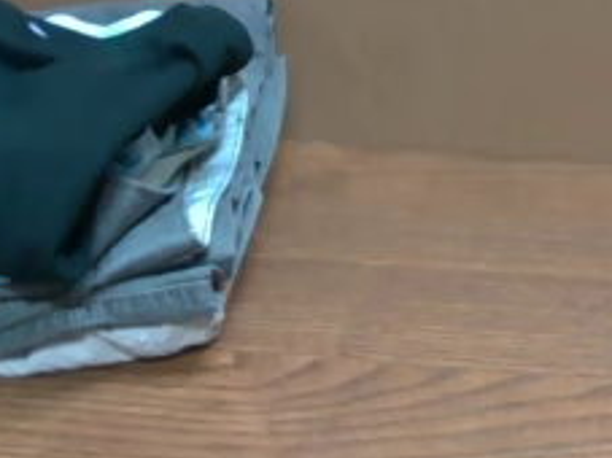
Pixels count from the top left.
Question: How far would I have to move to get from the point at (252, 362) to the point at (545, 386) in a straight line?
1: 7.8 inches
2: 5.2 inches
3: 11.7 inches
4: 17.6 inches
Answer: 2

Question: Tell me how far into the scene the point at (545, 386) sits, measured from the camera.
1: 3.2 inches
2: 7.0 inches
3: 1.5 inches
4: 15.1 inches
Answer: 4

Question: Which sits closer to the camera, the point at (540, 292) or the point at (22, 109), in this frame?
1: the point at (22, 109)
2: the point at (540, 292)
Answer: 1

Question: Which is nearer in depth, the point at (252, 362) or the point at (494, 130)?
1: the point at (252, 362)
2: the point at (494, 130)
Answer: 1

